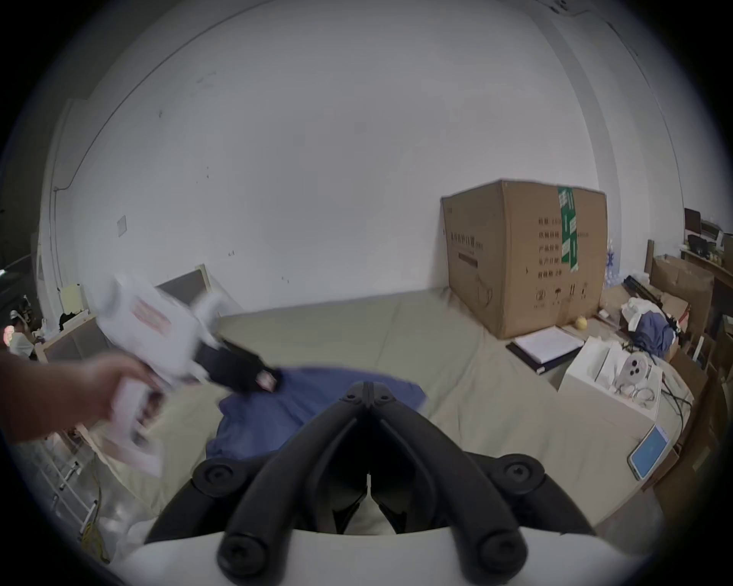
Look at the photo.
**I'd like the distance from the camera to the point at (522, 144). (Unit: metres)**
0.87

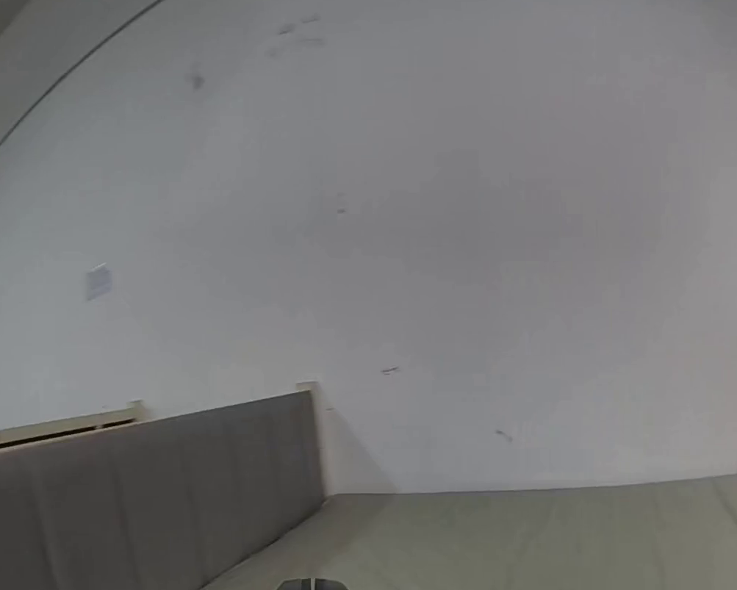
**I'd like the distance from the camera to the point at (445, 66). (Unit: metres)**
1.36

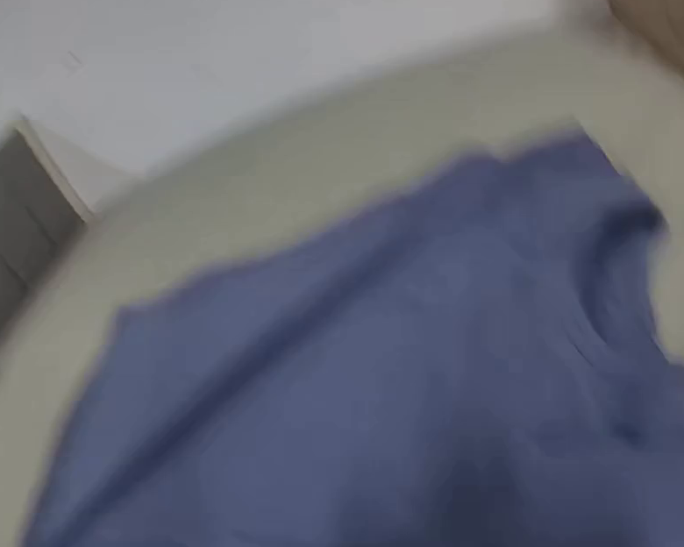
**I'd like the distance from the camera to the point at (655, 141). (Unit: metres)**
0.44

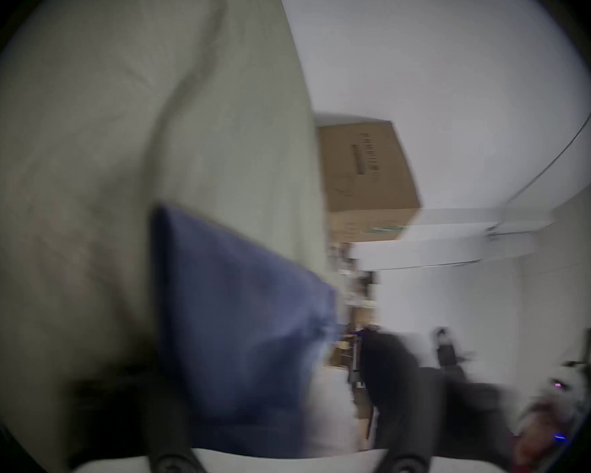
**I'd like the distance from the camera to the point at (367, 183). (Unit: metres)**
0.89

